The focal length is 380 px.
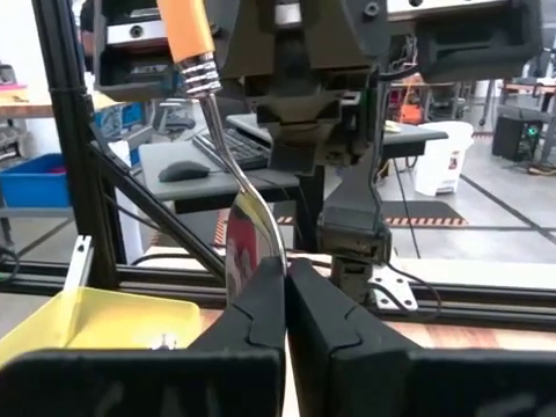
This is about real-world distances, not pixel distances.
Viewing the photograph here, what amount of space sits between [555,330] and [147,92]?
1.845 ft

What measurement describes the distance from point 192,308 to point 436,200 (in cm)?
334.5

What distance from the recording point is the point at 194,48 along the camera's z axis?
0.091 meters

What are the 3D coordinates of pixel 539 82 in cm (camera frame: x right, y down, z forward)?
(288.4, -139.4, 439.9)

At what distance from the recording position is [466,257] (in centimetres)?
247.1

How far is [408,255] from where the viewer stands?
2481 millimetres

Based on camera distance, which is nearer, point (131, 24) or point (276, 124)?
point (131, 24)

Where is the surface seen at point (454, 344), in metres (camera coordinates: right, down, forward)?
(0.214, 0.166, 0.472)

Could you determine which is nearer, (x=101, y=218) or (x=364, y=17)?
(x=364, y=17)

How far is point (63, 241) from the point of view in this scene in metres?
2.547

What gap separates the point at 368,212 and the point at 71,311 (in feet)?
1.283

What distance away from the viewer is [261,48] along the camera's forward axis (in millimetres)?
139

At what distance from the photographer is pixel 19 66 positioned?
3214 millimetres

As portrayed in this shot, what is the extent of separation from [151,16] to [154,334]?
378mm

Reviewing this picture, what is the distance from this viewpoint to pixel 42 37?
413mm

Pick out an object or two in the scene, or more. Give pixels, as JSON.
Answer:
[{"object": "orange-handled spoon", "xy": [244, 236]}]

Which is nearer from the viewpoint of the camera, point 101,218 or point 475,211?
point 101,218

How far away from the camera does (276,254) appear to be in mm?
111
